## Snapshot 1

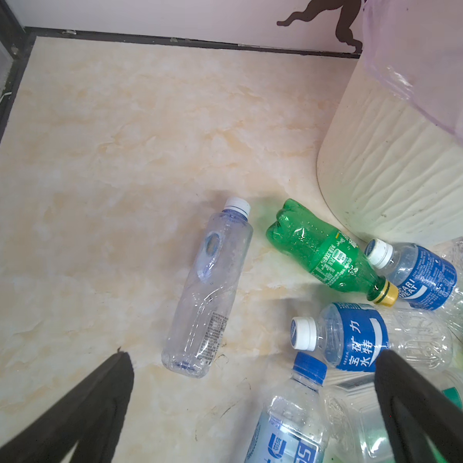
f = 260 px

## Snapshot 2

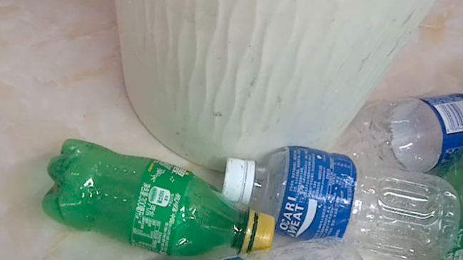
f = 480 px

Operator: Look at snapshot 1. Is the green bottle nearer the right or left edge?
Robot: right
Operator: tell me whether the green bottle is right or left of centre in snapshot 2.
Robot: left
